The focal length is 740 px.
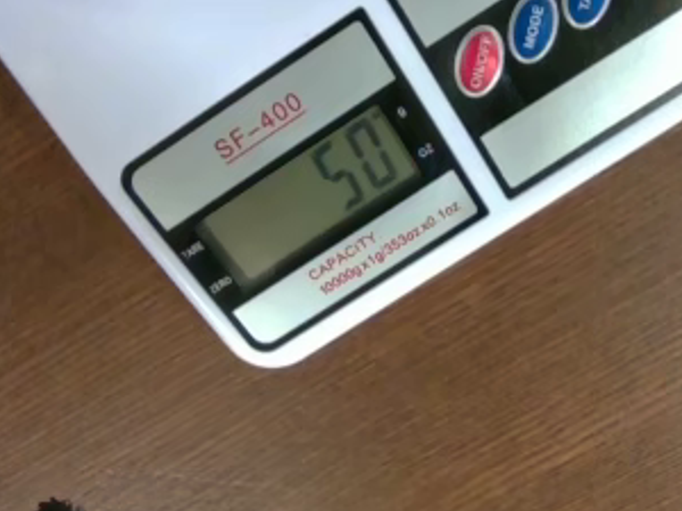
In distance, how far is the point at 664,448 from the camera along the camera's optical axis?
20.3cm

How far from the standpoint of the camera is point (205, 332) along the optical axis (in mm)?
209

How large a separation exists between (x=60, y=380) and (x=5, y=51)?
3.52 inches

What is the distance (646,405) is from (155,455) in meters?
0.142

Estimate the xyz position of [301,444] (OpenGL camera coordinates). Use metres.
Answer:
(-0.011, -0.054, -0.213)

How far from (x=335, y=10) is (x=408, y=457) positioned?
122 mm

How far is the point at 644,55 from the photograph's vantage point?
0.548 ft

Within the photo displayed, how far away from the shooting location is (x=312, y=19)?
168 mm

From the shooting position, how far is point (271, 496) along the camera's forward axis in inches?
8.53

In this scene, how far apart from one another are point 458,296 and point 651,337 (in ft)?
0.184

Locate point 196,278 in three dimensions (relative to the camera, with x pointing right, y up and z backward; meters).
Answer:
(-0.034, -0.006, -0.186)

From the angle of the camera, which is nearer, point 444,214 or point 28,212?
point 444,214

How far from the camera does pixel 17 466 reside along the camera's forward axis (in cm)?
22.2

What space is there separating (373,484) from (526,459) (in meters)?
0.045

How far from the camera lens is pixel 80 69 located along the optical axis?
174mm

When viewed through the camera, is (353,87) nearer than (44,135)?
Yes

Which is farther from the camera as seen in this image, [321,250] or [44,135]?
[44,135]

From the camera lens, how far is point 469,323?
0.660 ft

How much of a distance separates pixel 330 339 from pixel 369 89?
7.1 cm

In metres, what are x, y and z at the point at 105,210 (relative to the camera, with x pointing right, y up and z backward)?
(-0.061, 0.012, -0.205)

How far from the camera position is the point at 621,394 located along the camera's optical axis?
20.1 cm
